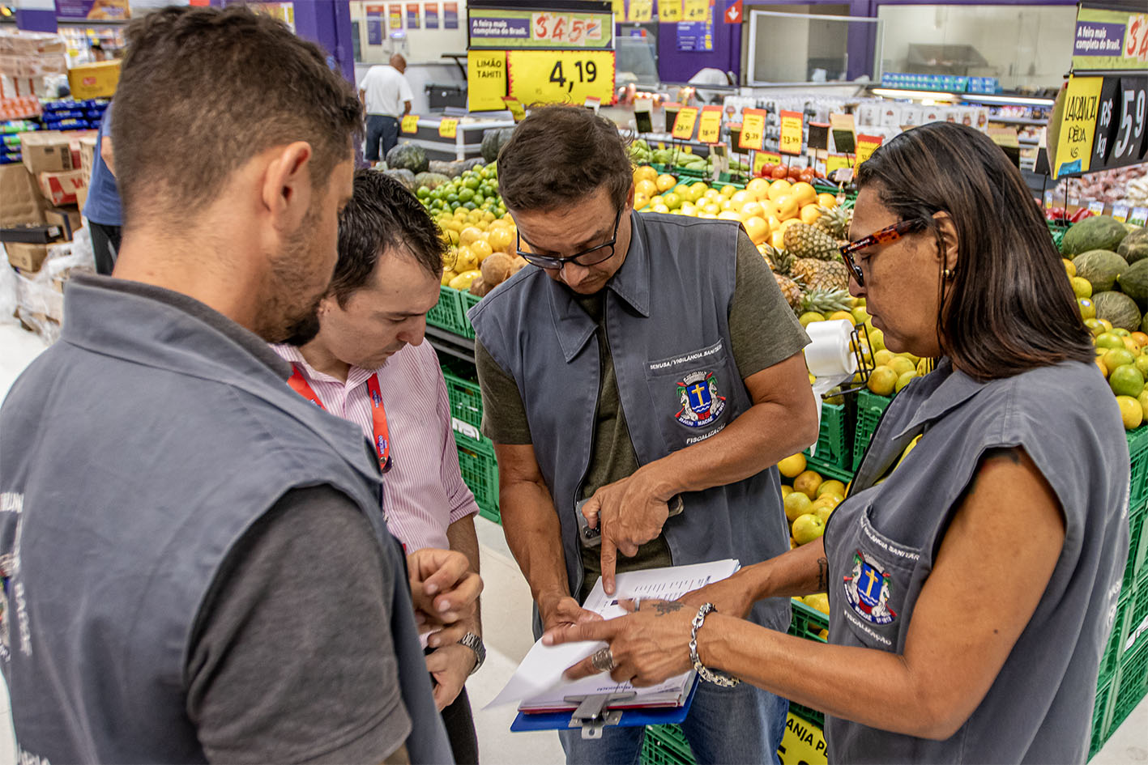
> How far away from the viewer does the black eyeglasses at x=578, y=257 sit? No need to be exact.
In this image, the depth of the black eyeglasses at x=578, y=257 is roughly 1.7 metres.
